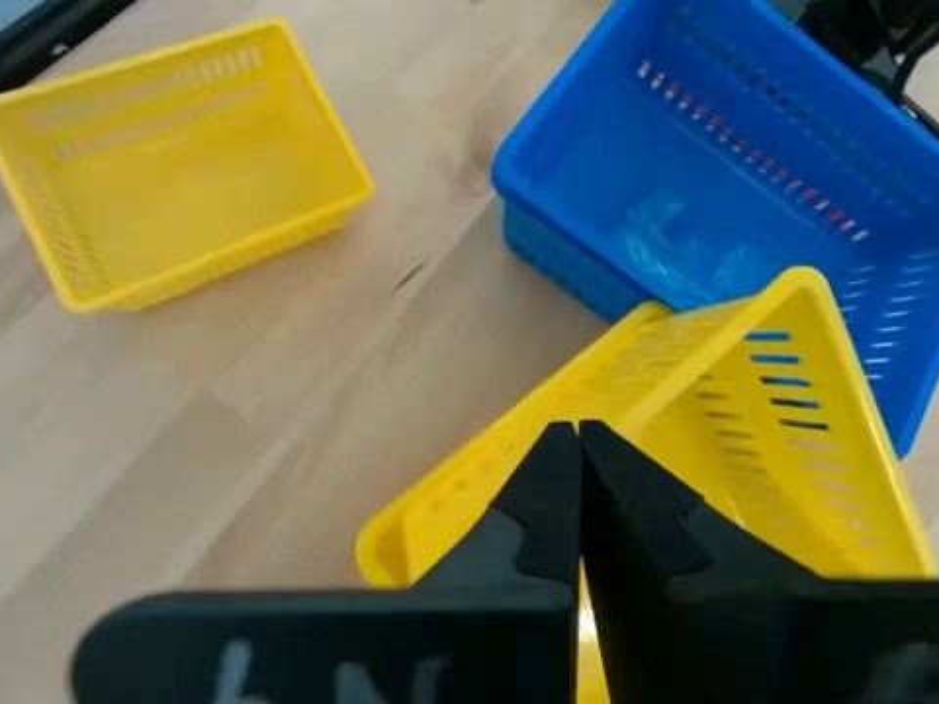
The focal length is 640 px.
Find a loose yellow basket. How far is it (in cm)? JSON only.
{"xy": [167, 157], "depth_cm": 35.9}
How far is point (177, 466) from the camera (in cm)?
33.2
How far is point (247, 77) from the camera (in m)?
0.356
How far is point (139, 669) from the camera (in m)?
0.035
